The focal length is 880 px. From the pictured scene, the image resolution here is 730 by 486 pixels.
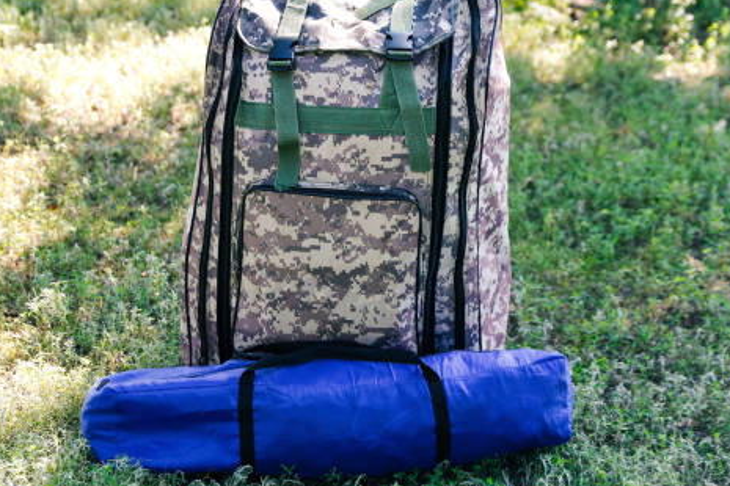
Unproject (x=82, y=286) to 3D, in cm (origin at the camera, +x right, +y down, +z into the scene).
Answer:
(-116, 18, 359)

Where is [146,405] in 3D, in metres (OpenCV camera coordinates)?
(-0.66, 0.49, 2.66)

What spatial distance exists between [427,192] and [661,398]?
126 centimetres

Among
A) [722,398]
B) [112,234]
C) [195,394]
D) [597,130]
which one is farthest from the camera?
[597,130]

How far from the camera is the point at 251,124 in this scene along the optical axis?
276 cm

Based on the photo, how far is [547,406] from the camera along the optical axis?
282 centimetres

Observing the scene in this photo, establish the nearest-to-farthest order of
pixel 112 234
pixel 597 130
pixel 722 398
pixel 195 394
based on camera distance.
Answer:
1. pixel 195 394
2. pixel 722 398
3. pixel 112 234
4. pixel 597 130

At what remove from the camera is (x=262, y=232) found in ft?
9.24

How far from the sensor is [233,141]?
2.80 metres

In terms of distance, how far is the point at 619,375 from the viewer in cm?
347

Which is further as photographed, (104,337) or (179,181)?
(179,181)

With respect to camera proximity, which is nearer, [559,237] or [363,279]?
[363,279]

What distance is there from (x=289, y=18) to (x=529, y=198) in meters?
2.12

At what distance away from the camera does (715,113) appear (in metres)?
5.25

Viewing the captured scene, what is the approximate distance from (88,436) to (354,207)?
1089mm

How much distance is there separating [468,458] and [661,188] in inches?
89.8

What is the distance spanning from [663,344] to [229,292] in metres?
1.80

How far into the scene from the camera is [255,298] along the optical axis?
9.50 feet

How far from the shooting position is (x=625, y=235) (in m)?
4.30

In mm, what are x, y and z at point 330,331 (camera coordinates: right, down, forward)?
(-114, 292, 2911)

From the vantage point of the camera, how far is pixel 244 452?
268 centimetres

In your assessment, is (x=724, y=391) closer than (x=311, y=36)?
No

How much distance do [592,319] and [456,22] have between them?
1.52 m
